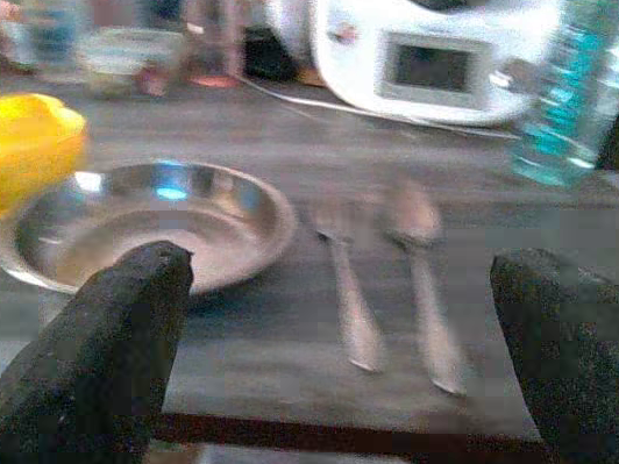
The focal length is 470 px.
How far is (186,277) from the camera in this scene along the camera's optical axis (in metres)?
0.099

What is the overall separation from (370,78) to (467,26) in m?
0.133

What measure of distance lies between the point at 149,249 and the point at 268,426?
0.149 m

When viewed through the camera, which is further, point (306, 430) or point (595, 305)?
point (306, 430)

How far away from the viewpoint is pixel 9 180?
0.286 meters

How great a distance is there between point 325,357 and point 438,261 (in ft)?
0.400

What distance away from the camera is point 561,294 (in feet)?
0.260

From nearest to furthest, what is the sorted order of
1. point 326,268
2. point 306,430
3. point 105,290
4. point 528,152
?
1. point 105,290
2. point 306,430
3. point 326,268
4. point 528,152

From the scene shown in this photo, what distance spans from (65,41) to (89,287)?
672 mm

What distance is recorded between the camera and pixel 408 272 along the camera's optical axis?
301 millimetres

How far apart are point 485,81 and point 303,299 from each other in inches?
16.18

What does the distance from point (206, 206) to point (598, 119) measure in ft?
1.167

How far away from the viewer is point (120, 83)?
0.551m

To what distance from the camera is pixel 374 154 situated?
0.491 metres

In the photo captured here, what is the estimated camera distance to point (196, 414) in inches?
8.34

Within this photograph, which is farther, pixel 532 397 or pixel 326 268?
pixel 326 268

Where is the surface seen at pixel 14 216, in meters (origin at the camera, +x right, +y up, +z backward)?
(-0.171, 0.009, -0.270)

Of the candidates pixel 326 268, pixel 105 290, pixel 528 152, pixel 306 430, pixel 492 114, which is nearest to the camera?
pixel 105 290

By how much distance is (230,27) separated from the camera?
2.174 ft

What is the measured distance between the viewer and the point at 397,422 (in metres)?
0.209

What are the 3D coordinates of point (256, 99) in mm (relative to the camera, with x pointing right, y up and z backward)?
(-70, 175, -626)

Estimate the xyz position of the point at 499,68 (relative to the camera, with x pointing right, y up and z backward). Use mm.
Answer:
(220, 190, -555)

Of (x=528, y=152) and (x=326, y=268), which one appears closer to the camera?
(x=326, y=268)
